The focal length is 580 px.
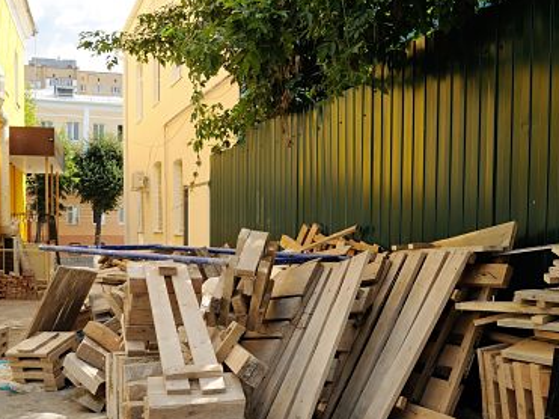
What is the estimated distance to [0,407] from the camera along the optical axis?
416 centimetres

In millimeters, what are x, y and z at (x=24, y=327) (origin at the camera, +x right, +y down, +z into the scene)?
(-3639, 1687, 7929)

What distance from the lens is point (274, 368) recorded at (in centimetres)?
370

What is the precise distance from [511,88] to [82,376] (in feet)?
12.3

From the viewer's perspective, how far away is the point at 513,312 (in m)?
3.44

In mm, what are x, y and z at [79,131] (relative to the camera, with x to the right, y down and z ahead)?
(-14173, -5478, 40320)

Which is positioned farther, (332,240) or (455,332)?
(332,240)

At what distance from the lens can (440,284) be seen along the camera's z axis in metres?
3.76

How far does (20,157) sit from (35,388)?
13.3 metres

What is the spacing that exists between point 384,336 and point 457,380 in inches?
19.9

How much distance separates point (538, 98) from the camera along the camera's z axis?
4.00 metres

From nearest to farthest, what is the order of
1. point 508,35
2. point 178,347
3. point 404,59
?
point 178,347, point 508,35, point 404,59

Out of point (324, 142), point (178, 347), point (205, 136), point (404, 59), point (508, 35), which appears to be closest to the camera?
point (178, 347)

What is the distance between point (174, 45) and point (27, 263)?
820cm

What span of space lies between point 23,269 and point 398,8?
1180 centimetres

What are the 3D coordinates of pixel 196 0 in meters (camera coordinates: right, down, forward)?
(-1.09, -2.69, 7.62)

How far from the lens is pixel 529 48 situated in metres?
4.08

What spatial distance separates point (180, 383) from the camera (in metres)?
3.05

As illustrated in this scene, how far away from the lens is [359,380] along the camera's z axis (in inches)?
148

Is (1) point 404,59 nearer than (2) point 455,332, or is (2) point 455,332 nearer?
(2) point 455,332

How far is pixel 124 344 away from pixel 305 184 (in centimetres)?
374

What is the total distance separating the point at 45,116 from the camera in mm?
39198

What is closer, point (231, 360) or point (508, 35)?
point (231, 360)
